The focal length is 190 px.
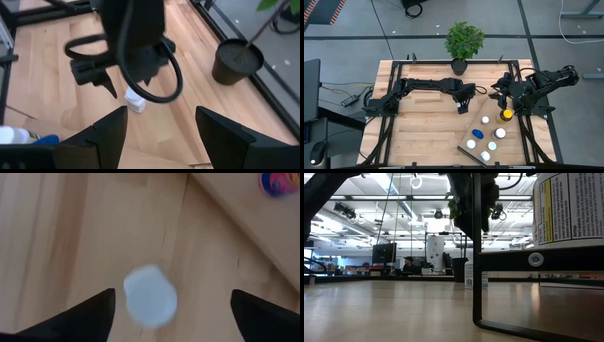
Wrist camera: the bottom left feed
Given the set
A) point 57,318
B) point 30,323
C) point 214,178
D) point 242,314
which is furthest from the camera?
point 30,323

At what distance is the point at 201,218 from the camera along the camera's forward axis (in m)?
0.228

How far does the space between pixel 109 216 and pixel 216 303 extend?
0.550 ft

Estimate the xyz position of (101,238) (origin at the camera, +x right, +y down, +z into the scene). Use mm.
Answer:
(-55, -22, 218)

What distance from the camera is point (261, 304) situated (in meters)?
0.080

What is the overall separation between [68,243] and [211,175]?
168mm

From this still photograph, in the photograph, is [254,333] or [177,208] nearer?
[254,333]

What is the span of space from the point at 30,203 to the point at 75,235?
0.058m

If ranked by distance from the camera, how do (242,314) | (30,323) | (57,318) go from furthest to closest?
1. (30,323)
2. (242,314)
3. (57,318)

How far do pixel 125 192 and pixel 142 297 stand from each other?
13.4 cm

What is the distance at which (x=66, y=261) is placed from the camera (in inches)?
8.45

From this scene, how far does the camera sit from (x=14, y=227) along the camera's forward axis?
211mm

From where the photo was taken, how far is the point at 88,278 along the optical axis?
8.51 inches

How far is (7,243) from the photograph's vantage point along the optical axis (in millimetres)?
210

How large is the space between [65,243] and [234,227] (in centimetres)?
20.4

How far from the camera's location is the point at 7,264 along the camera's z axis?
21.0 cm

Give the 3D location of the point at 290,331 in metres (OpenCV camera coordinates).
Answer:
(0.051, 0.027, 0.063)

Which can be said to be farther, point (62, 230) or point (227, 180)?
point (62, 230)

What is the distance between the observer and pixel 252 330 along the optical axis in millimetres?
84

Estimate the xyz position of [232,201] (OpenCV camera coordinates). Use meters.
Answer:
(0.083, -0.056, 0.185)

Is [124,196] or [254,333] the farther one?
[124,196]

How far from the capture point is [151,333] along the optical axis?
22.1 centimetres

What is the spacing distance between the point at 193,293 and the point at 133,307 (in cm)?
10.6
